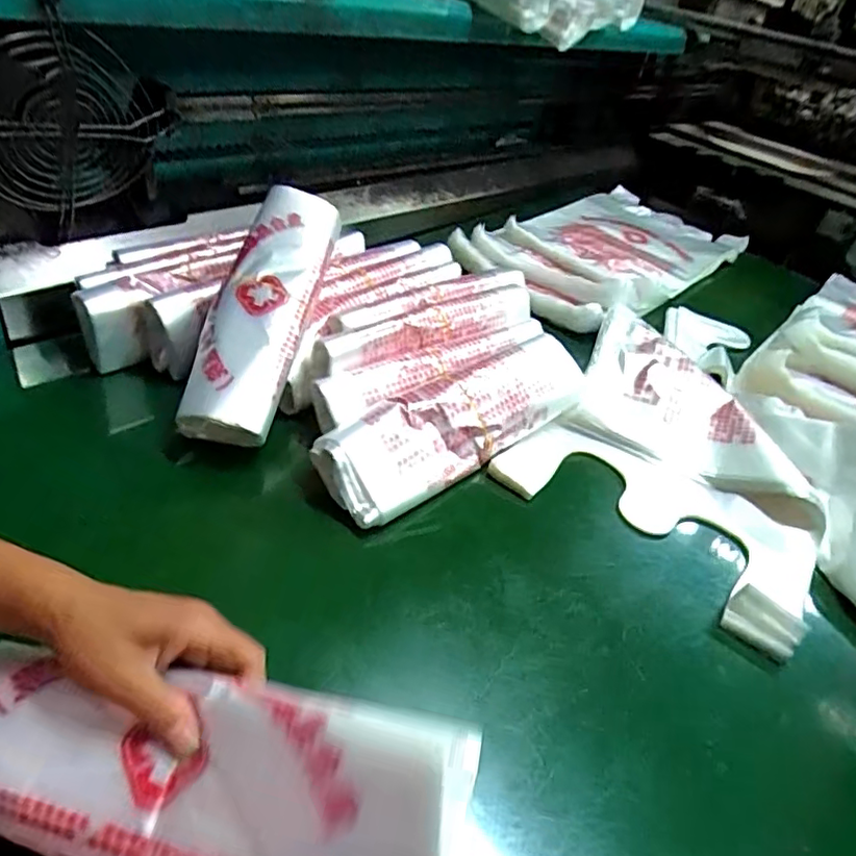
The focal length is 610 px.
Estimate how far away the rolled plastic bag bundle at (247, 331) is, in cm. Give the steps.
Edges: (303, 190), (212, 442)
Physical span ~ 27.6 cm
Apparent span = sqrt((303 - 212)**2 + (442 - 190)**2) = 268 px
Distance = focal length * physical span / apparent span = 610 * 27.6 / 268 = 62.8 cm
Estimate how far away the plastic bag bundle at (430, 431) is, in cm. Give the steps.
Edges: (328, 493), (570, 353)
Physical span ~ 28.6 cm
Apparent span = sqrt((570 - 328)**2 + (493 - 353)**2) = 280 px
Distance = focal length * physical span / apparent span = 610 * 28.6 / 280 = 62.3 cm
